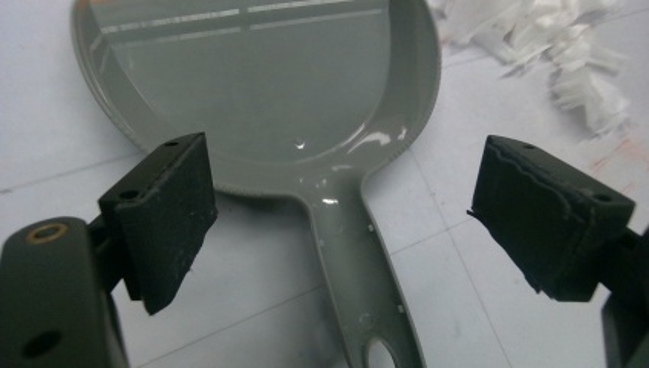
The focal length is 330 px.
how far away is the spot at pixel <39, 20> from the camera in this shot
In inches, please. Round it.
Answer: 7 inches
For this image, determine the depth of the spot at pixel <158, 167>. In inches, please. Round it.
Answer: 3 inches
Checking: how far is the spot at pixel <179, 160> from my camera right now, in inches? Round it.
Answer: 3 inches
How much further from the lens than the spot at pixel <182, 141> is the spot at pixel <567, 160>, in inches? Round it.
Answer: 4 inches
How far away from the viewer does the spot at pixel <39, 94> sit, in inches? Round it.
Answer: 6 inches
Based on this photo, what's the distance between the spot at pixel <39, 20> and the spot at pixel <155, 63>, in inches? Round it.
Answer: 2 inches
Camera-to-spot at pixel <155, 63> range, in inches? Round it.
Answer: 7 inches
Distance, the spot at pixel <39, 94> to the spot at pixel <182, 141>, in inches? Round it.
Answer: 5 inches
